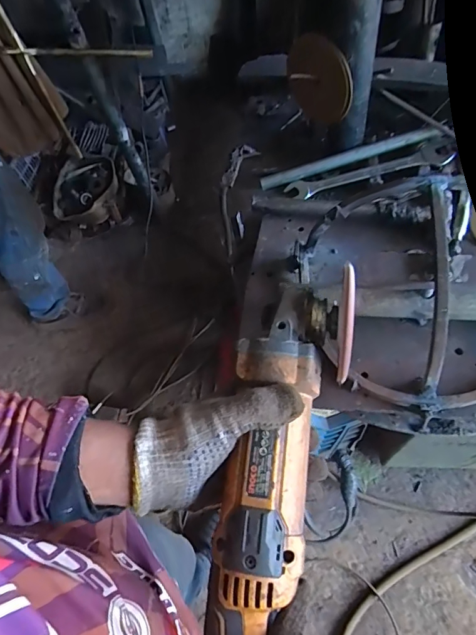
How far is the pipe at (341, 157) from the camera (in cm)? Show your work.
Opposite edges: (260, 185), (436, 130)
Real size across the line of sight ≈ 25.3 cm
Apparent size = sqrt((436 - 260)^2 + (185 - 130)^2) = 184 px
Focal length ≈ 420 px
Depth = focal length * real size / apparent size = 420 * 25.3 / 184 = 57.8 cm
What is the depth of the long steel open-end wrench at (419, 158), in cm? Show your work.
Opposite edges: (283, 192), (456, 150)
Real size across the line of sight ≈ 24.0 cm
Apparent size = sqrt((456 - 283)^2 + (192 - 150)^2) = 178 px
Depth = focal length * real size / apparent size = 420 * 24.0 / 178 = 56.6 cm
